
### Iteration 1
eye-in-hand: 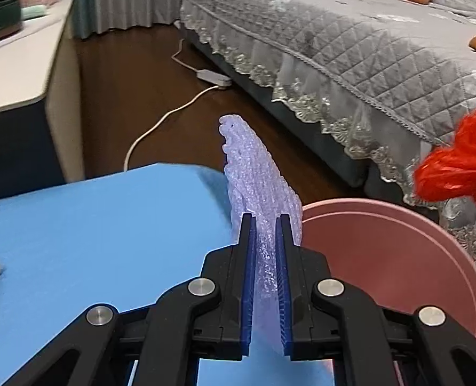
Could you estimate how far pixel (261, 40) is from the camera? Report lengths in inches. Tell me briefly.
33.3 inches, roughly.

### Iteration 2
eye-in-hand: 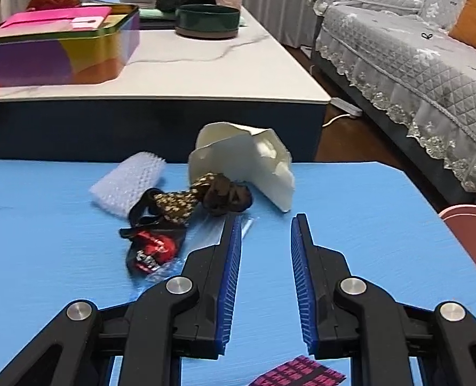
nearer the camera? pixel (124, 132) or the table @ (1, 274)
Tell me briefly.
Closer: the table @ (1, 274)
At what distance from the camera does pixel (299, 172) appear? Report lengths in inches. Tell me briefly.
Maybe 17.8 inches.
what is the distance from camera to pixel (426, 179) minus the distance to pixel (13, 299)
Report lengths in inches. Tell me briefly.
Pixel (426, 179) is 28.5 inches farther back.

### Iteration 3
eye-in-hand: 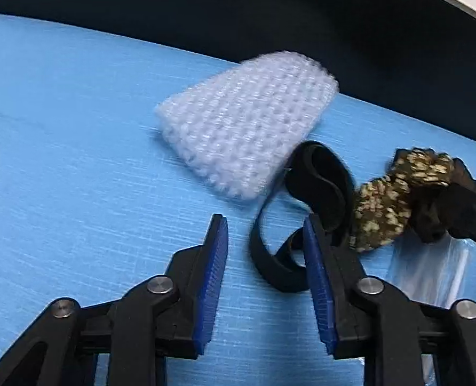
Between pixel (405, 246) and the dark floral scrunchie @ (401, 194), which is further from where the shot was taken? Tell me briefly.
Pixel (405, 246), it's more distant.
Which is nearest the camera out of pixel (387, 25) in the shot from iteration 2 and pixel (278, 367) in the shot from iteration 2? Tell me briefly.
Pixel (278, 367) in the shot from iteration 2, I think.
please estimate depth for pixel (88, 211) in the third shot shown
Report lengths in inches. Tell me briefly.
Around 5.3 inches.
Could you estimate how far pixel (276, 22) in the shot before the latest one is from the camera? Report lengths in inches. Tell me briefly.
Close to 80.7 inches.
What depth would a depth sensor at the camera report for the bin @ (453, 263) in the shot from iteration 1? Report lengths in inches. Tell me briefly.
Estimated at 11.9 inches.
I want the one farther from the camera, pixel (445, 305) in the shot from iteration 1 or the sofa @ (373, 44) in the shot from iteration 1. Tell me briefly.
The sofa @ (373, 44) in the shot from iteration 1 is the farther one.
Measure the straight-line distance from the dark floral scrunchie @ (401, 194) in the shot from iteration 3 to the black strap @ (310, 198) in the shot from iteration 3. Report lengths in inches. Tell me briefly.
Best guess: 1.6 inches.
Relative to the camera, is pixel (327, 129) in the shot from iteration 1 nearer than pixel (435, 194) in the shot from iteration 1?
no
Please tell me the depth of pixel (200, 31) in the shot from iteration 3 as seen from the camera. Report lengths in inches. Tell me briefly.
The depth is 7.7 inches.
